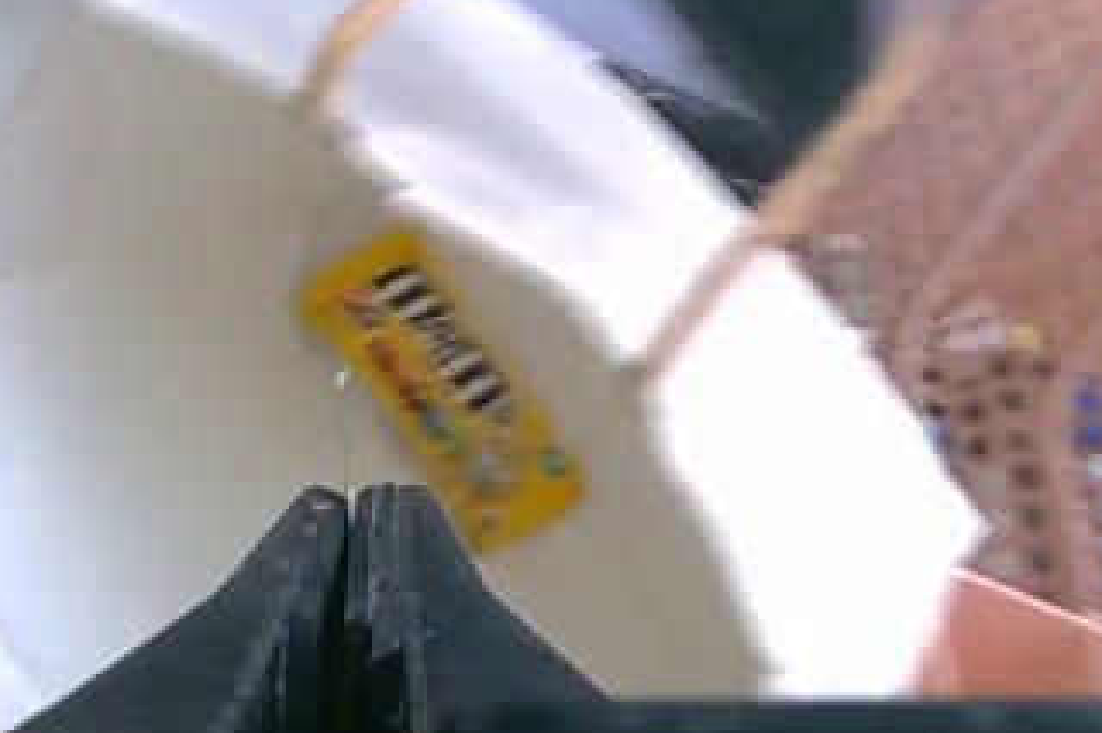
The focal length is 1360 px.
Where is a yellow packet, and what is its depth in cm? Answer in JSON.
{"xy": [435, 387], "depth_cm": 51.9}
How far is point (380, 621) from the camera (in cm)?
10.1
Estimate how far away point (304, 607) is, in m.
0.11
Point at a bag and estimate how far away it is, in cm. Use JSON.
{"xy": [49, 345], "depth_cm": 42.9}
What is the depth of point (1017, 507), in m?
0.58
